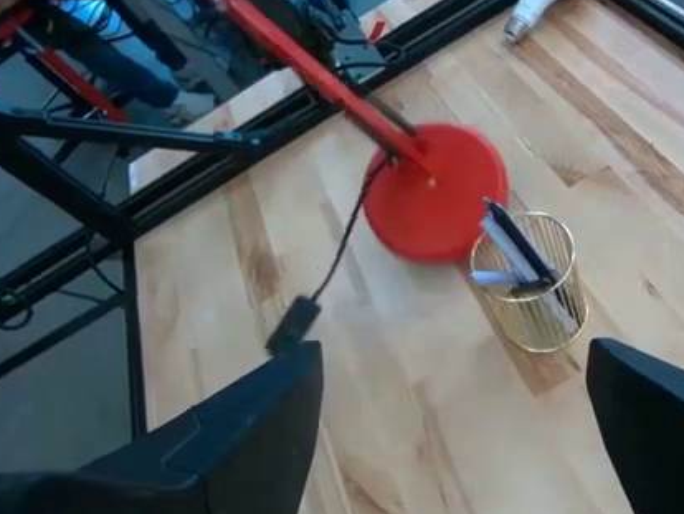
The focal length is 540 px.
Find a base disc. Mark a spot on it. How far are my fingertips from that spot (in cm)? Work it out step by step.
Where the fingertips would meet: pixel (476, 367), depth ≈ 10.9 cm
Base disc: pixel (422, 207), depth ≈ 53.8 cm
Forward = object depth − fingertip depth = 53.8 − 10.9 = 42.9 cm
Right of the fingertips ≈ -1.2 cm
Down from the fingertips ≈ -8.7 cm
Total distance = √(forward² + right² + down²) = √(42.9² + (-1.2)² + (-8.7)²) = 43.8 cm
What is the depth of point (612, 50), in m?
0.638
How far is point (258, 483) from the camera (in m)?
0.072
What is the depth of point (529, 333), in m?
0.453
